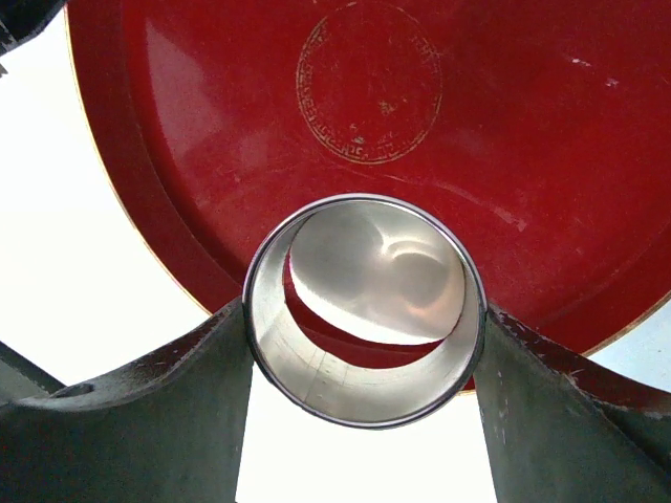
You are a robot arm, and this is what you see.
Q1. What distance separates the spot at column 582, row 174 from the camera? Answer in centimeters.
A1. around 18.1cm

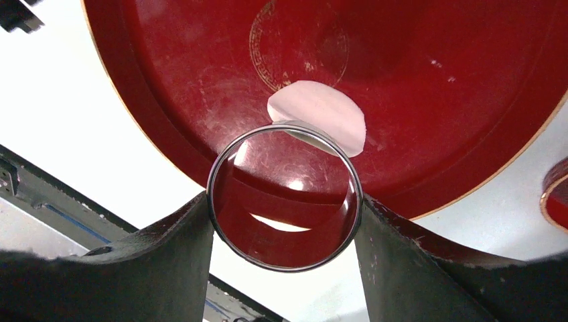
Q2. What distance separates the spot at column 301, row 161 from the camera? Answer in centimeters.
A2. around 25.7cm

